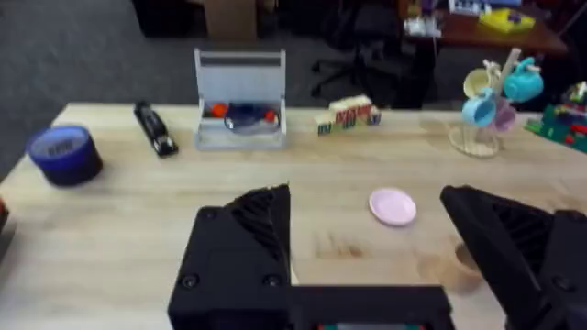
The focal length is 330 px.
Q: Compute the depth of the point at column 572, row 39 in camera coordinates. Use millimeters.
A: It's about 1871 mm away.
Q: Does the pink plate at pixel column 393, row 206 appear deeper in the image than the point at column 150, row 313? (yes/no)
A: yes
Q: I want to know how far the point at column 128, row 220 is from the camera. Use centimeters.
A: 53.9 cm or so.
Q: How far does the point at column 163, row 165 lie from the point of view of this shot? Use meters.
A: Close to 0.633 m.
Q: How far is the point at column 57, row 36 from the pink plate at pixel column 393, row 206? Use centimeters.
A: approx 373.6 cm
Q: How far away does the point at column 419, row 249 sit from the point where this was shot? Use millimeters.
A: It's roughly 520 mm from the lens.
